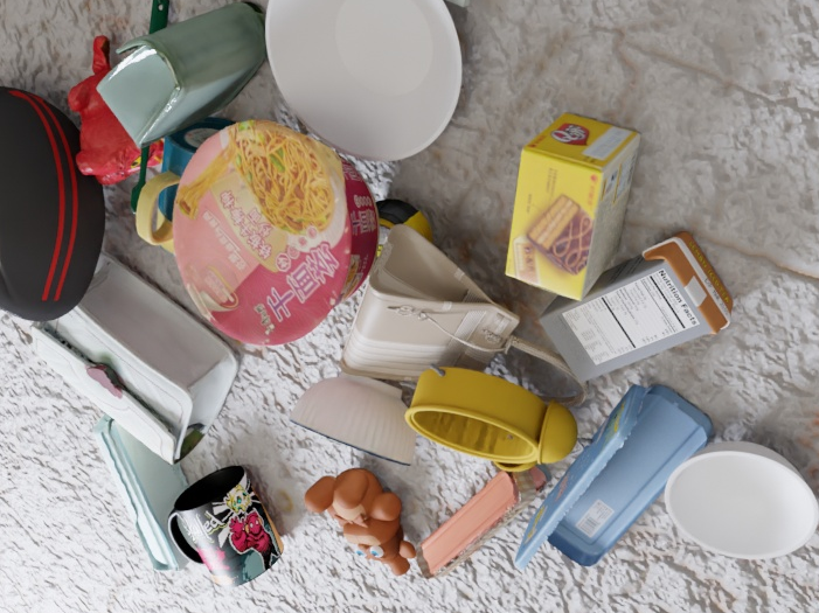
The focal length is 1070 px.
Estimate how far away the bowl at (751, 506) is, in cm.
81.9
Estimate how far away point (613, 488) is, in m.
0.838
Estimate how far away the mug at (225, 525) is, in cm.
115.1
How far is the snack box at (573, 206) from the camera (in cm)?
77.0
